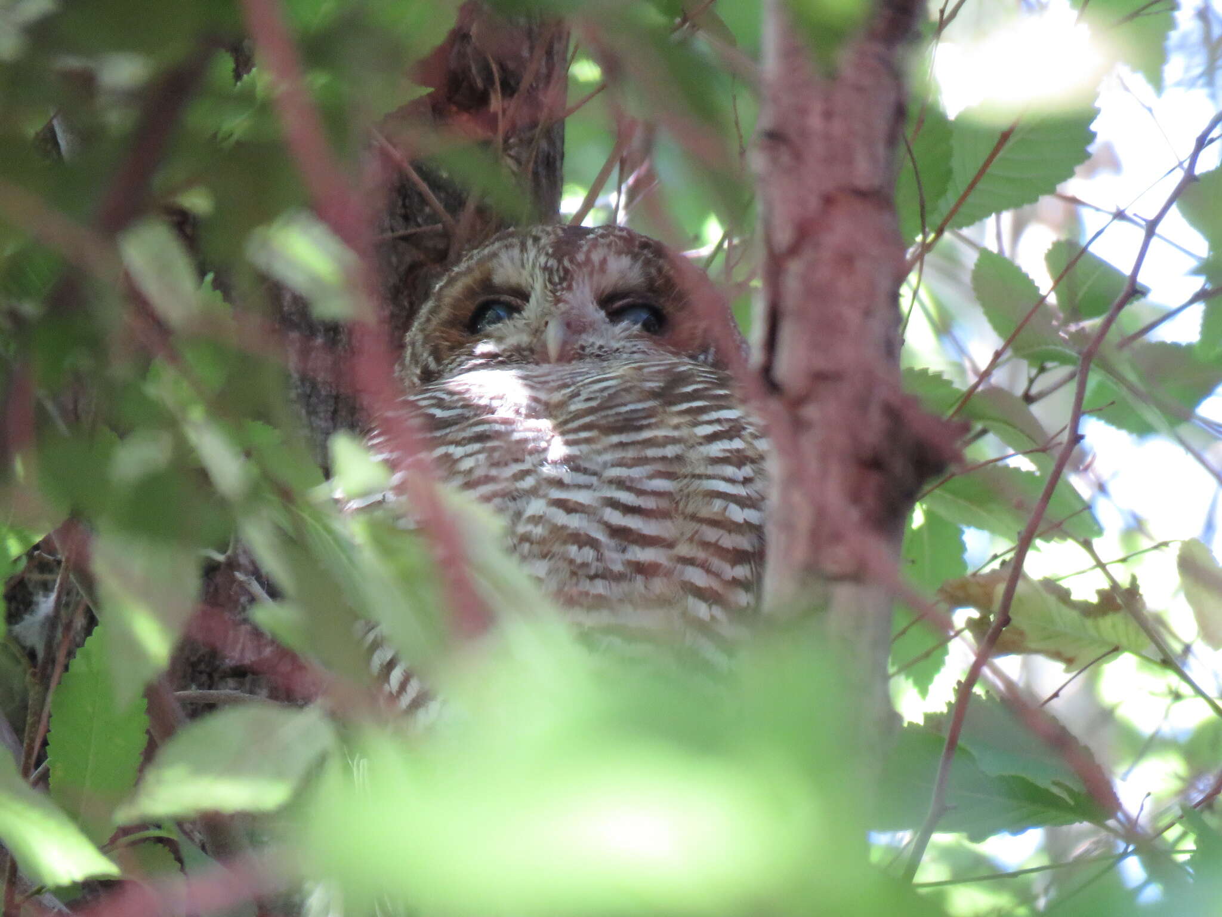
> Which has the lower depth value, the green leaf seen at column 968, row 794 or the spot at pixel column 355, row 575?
the spot at pixel column 355, row 575
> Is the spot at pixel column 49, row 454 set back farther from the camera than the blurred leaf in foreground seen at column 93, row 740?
no
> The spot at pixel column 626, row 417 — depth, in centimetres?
91.5 cm
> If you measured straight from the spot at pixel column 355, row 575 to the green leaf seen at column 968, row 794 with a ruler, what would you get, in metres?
0.283 m
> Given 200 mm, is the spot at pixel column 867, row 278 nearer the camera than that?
no
